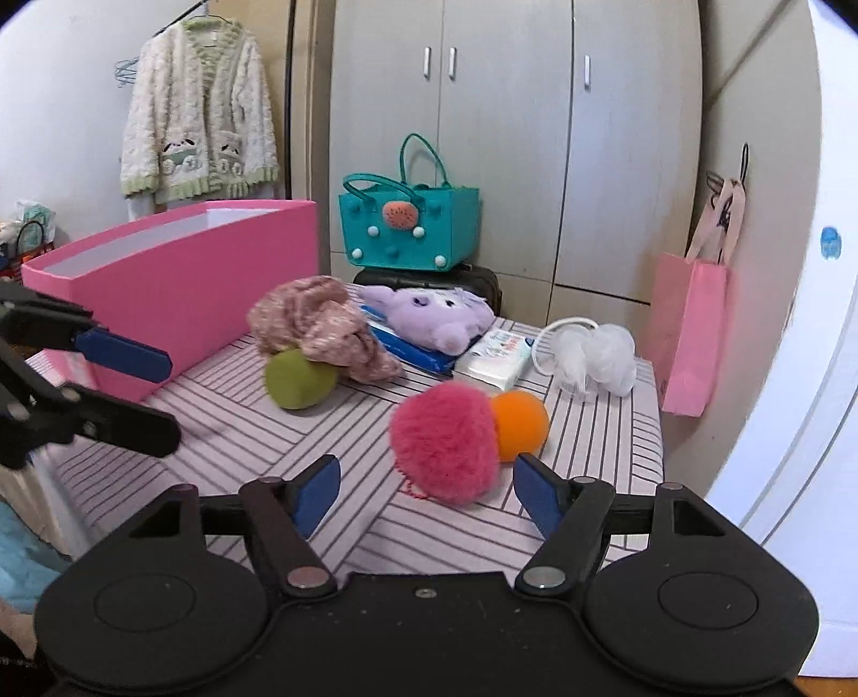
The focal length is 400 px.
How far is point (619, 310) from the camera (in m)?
1.000
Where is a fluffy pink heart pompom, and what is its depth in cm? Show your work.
Position in the image: (442, 429)
Endpoints: (433, 387), (457, 504)
Apparent size = sqrt((457 - 433)**2 + (504 - 387)**2) = 119 px
Physical size ~ 6.0 cm
Distance from the camera = focal length * physical size / apparent size = 400 * 6.0 / 119 = 20.2 cm
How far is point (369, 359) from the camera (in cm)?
26.5
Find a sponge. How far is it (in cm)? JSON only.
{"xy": [296, 383], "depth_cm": 24.6}
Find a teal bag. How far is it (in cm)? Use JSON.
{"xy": [394, 223], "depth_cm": 89.0}
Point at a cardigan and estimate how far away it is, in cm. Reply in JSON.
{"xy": [201, 126], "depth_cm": 93.2}
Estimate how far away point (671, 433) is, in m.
0.722
